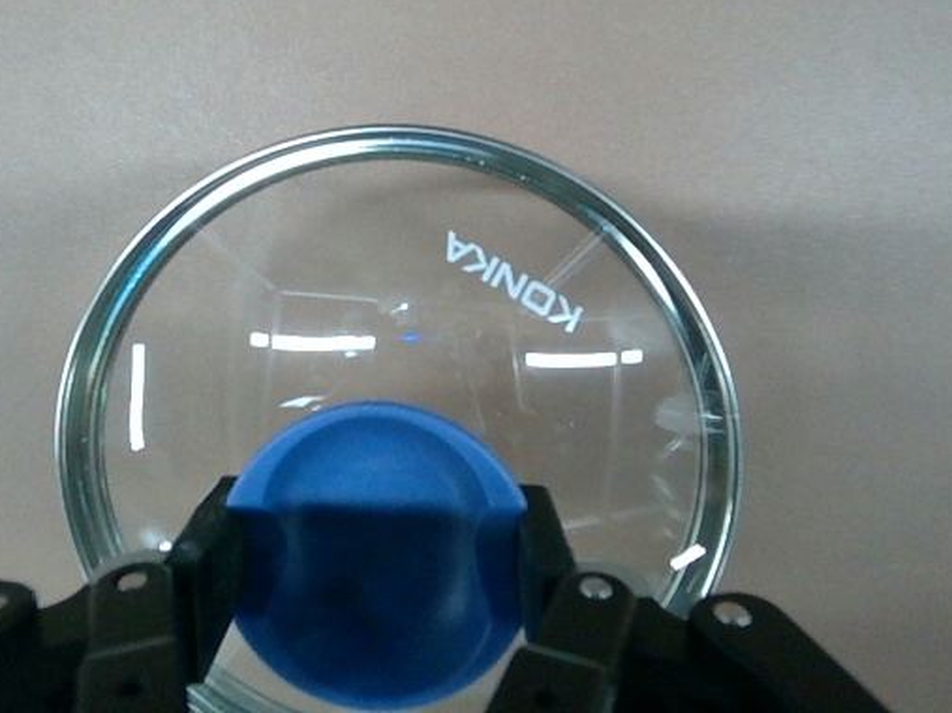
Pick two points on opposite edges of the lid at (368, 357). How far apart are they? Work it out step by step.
Physical size ≈ 16.5 cm
Opposite edges: (75, 337), (731, 382)
Apparent size = √((731 − 75)² + (382 − 337)²) = 658 px
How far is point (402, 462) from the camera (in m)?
0.137
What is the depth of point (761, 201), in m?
0.265
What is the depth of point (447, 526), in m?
0.138
